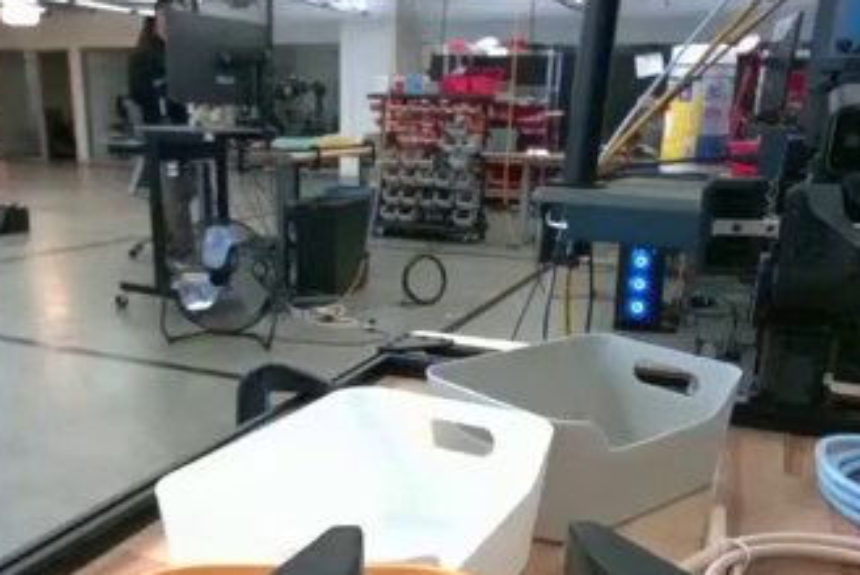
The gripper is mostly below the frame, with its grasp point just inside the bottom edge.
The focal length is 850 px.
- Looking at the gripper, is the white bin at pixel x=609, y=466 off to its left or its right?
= right
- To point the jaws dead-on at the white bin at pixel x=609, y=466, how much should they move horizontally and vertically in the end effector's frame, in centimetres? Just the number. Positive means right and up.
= [10.7, -12.8]
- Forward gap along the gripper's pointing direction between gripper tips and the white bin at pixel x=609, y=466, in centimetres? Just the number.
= 31.8
